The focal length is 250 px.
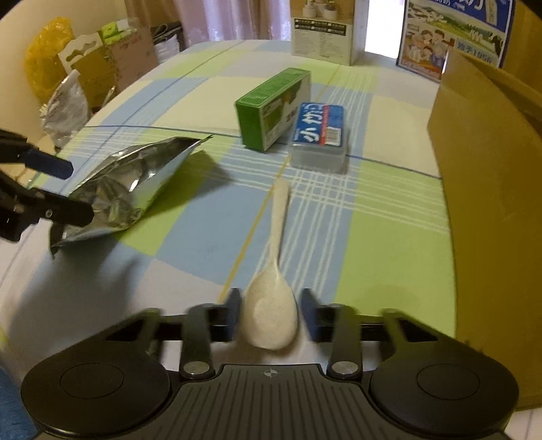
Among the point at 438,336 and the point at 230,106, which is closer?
the point at 438,336

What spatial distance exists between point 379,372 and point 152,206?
0.238 meters

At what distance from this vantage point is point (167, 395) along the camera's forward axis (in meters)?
0.045

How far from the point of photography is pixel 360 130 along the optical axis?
280 mm

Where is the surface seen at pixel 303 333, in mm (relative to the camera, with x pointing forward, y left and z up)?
(144, -20, -60)

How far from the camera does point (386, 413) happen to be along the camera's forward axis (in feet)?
0.132

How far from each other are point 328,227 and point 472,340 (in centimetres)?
14.5

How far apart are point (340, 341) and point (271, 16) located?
153.1 cm

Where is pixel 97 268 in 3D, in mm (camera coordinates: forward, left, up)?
(194, 159, -32)

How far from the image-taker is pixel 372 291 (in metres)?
0.172

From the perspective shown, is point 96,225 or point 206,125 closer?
point 96,225

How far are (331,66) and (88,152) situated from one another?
461 millimetres

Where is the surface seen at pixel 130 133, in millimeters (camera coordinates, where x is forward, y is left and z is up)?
(321, 211, 154)

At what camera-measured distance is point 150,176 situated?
0.187 meters

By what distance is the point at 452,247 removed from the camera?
18.4cm

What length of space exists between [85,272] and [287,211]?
0.652ft

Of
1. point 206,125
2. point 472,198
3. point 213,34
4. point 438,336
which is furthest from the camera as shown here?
point 213,34

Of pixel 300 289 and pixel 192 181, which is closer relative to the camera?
pixel 300 289

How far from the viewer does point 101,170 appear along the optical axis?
0.166 meters

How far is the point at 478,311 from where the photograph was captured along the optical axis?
11.9cm

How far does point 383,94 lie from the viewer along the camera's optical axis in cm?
33.7

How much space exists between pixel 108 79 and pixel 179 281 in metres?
1.174

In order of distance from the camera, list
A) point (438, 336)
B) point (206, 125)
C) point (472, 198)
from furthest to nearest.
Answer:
point (206, 125) > point (472, 198) > point (438, 336)
